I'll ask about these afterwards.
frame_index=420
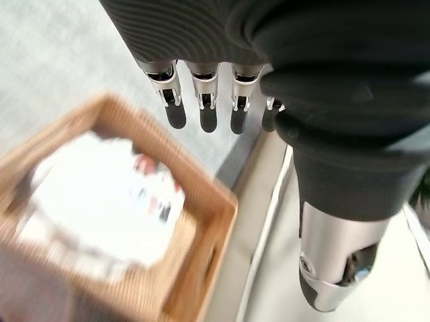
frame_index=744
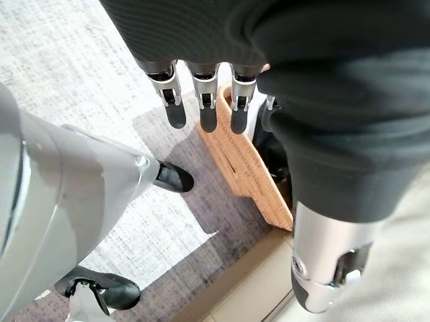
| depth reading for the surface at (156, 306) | 572 mm |
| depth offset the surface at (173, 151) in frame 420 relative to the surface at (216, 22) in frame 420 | 436 mm |
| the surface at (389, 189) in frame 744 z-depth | 60 mm |
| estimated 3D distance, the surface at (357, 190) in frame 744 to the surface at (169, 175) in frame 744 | 541 mm |
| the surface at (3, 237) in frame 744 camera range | 112 mm |
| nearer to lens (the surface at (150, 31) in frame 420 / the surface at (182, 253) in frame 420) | the surface at (150, 31) in frame 420 |
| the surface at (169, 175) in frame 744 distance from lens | 572 mm |
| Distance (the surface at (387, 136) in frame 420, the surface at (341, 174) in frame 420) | 14 mm |
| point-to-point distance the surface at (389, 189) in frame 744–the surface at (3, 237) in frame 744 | 175 mm |
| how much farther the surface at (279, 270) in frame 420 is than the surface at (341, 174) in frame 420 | 384 mm |
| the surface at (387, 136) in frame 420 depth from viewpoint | 52 mm |
